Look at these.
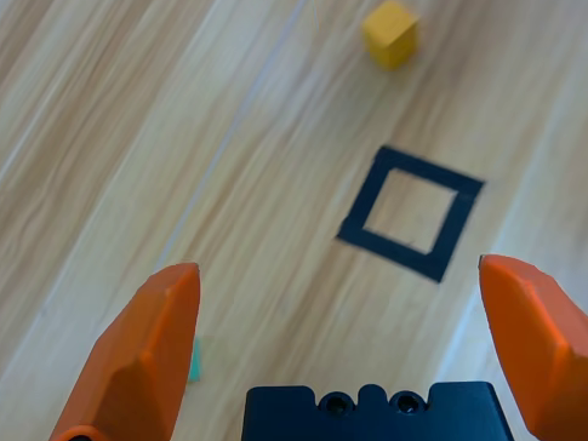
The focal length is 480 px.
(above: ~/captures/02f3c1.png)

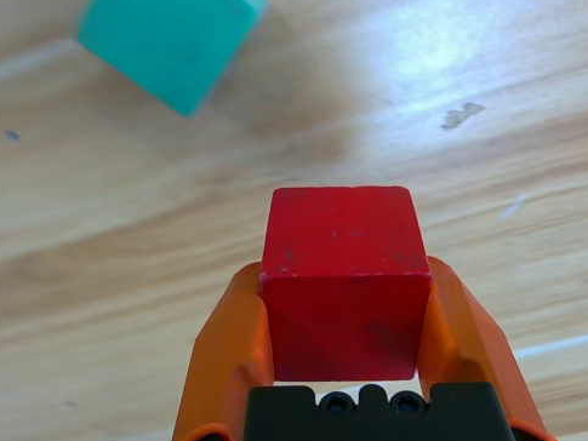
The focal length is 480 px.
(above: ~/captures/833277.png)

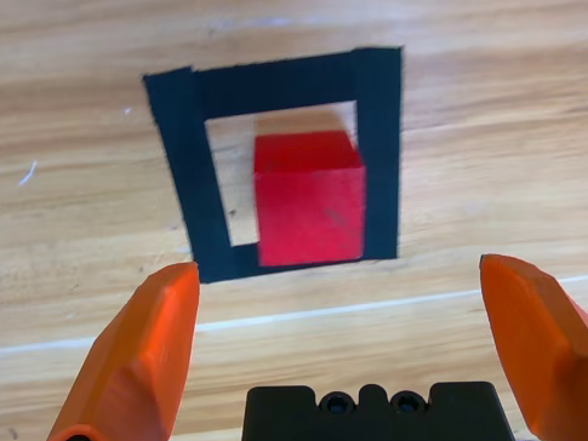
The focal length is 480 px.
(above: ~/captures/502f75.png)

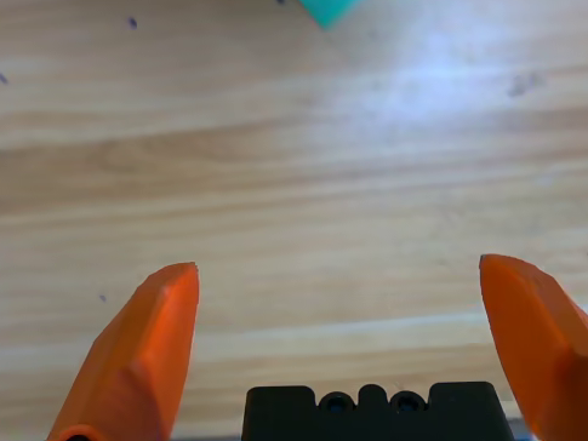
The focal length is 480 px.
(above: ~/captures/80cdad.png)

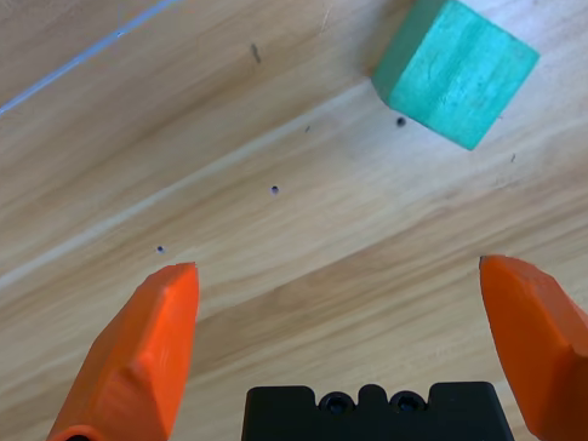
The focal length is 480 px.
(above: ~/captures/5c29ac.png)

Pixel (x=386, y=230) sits 24.6 cm from the camera.
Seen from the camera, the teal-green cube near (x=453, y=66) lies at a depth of 16.7 cm.
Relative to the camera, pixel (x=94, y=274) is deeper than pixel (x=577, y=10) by 6.5 cm.
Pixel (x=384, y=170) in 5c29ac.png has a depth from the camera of 23.0 cm.
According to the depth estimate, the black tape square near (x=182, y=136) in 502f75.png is 20.4 cm from the camera.
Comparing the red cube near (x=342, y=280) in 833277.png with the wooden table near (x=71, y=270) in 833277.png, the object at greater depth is the wooden table.
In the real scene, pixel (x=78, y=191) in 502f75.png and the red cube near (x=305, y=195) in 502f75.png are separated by 10.7 cm, point to point.
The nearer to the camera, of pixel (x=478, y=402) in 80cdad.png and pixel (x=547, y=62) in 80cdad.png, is pixel (x=478, y=402) in 80cdad.png.
